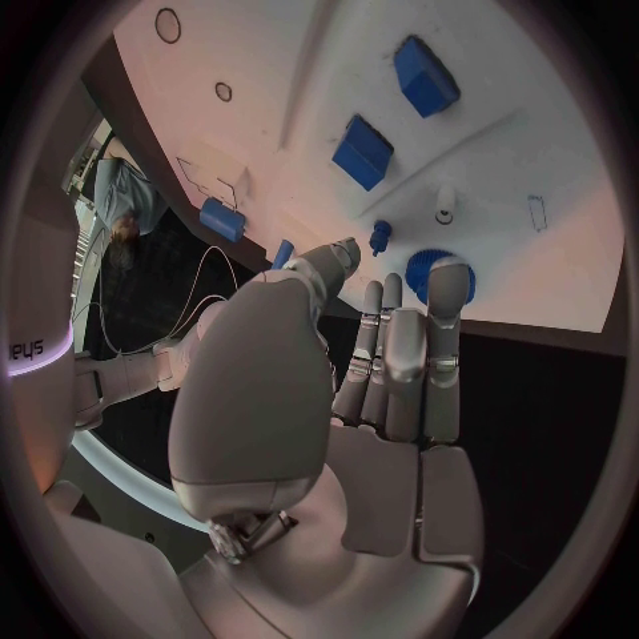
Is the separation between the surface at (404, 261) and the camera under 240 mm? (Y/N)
Y

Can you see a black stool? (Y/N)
N

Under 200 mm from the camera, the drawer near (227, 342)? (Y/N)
I can't see the drawer here.

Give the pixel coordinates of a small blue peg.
(380, 238)

